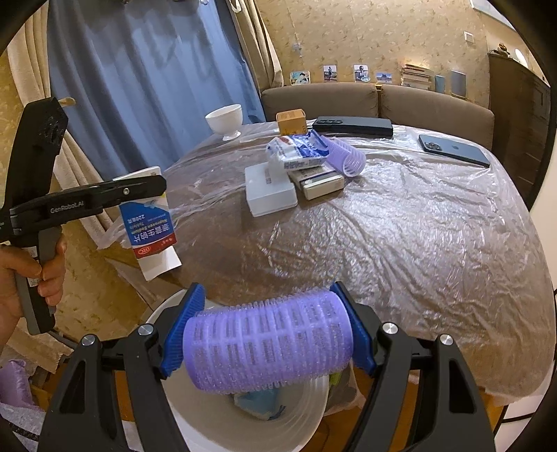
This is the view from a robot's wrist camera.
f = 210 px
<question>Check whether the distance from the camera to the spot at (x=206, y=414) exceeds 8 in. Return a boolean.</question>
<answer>True</answer>
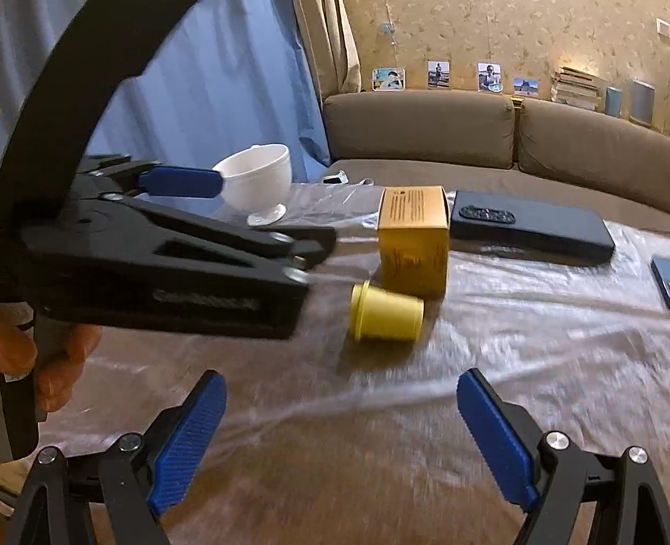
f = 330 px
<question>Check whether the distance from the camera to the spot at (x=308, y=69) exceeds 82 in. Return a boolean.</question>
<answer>False</answer>
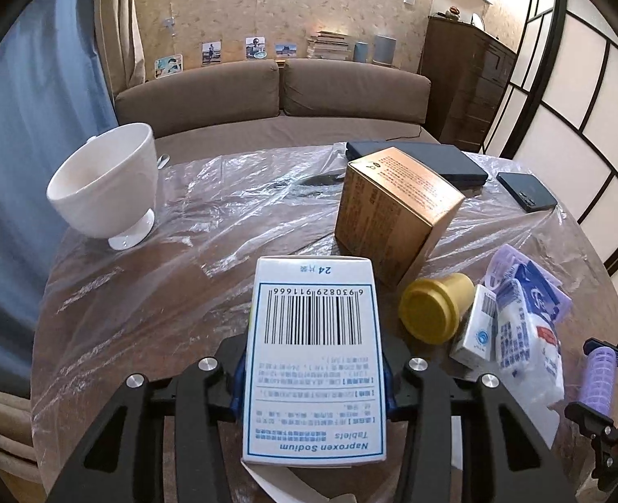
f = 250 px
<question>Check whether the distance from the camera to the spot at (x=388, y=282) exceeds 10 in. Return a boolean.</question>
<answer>False</answer>
